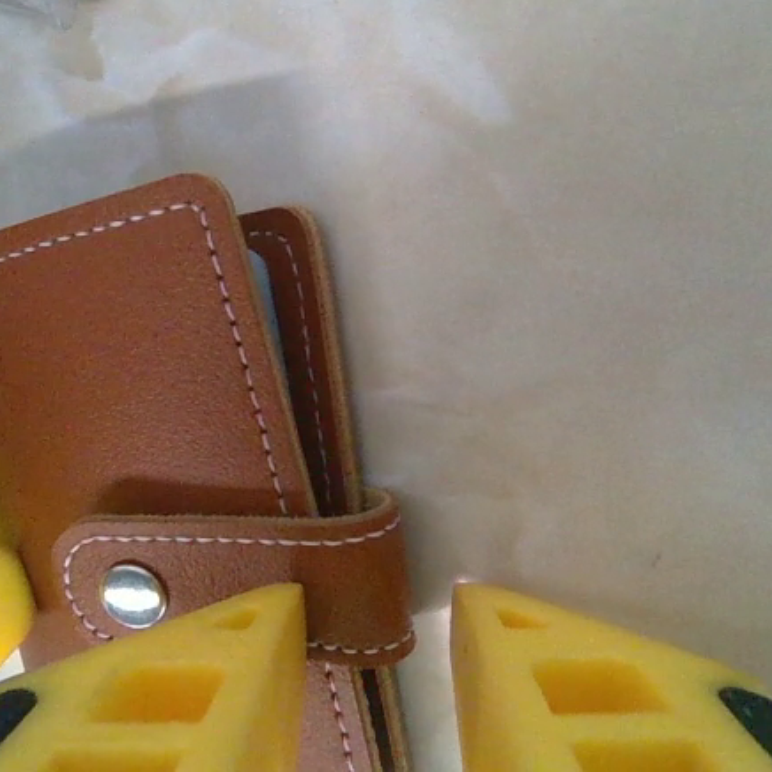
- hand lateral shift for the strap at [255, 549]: Left: 1.6 cm
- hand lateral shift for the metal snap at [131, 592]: Left: 3.4 cm
